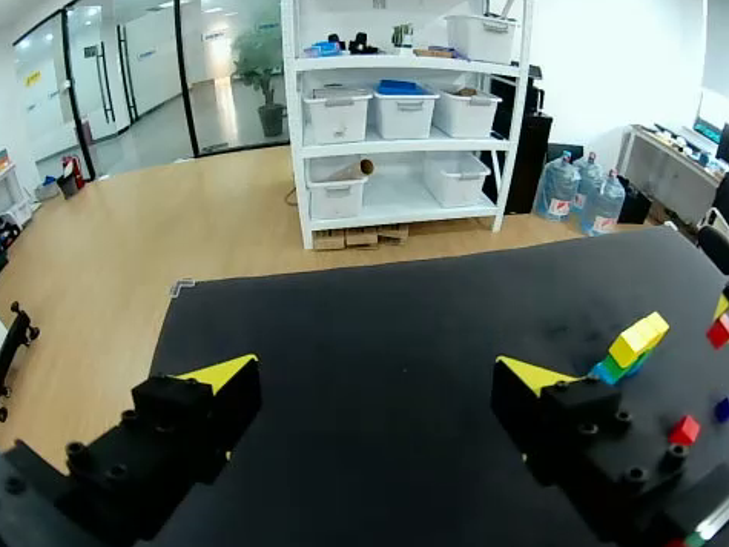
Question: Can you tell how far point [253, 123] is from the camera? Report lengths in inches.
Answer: approx. 107.6 inches

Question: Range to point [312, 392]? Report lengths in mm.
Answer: approx. 334 millimetres

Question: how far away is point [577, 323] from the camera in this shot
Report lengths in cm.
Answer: approx. 38.9 centimetres

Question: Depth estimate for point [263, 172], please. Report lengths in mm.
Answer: approx. 2438 millimetres

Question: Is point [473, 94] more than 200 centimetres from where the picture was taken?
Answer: no

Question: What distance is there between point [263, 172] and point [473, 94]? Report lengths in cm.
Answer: approx. 172.6 centimetres

